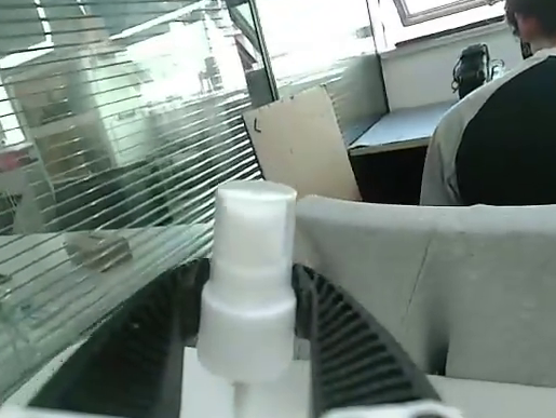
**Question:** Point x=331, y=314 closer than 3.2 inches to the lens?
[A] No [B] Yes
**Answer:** A

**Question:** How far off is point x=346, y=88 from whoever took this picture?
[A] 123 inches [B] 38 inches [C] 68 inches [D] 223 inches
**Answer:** C

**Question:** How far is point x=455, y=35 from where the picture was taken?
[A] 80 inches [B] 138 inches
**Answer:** A

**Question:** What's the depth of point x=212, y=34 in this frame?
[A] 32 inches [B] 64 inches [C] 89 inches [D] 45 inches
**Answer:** D

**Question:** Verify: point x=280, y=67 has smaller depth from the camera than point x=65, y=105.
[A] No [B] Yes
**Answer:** A

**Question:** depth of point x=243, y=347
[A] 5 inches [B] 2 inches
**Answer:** A

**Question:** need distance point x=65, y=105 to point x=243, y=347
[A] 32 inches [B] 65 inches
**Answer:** A

